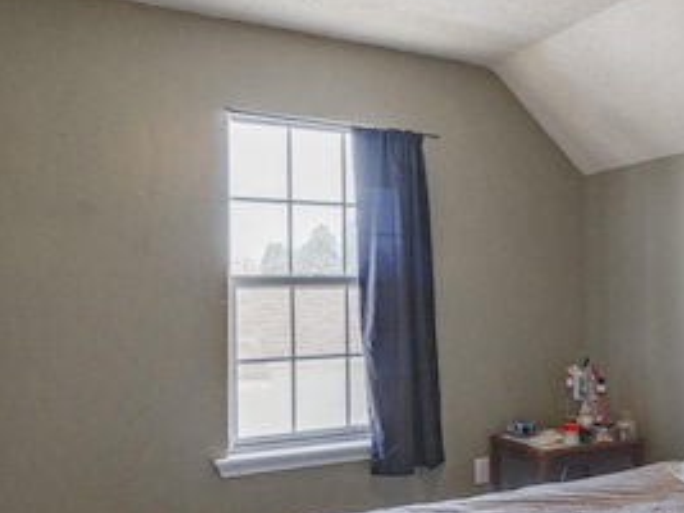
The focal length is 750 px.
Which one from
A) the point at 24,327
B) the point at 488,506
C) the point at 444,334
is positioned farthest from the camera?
the point at 444,334

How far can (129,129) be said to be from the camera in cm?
355

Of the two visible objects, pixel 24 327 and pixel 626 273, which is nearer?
pixel 24 327

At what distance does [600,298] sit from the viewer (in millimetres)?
4241

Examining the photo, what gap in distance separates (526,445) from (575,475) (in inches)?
17.0

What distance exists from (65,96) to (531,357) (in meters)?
2.63

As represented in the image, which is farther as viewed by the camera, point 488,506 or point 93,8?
point 93,8

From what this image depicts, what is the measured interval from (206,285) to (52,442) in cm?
89

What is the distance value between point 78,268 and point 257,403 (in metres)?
0.99

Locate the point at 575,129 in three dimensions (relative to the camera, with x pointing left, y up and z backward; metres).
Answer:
(-1.34, 0.72, -4.16)

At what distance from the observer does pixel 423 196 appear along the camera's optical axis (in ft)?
12.8

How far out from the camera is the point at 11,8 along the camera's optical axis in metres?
3.43

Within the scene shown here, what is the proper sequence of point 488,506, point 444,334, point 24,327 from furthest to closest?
point 444,334 > point 24,327 > point 488,506

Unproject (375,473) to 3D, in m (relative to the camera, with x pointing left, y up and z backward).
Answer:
(-0.18, -1.10, -3.74)

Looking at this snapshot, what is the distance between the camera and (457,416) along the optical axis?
3.98 meters

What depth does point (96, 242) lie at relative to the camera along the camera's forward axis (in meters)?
3.46

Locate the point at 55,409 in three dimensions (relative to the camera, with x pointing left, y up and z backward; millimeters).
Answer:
(1146, -646, -3351)

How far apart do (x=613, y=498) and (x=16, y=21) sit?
308 cm

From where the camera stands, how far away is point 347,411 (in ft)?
12.7

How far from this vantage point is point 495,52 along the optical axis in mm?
3952

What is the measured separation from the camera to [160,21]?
3630mm

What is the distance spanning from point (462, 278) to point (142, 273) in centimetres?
161
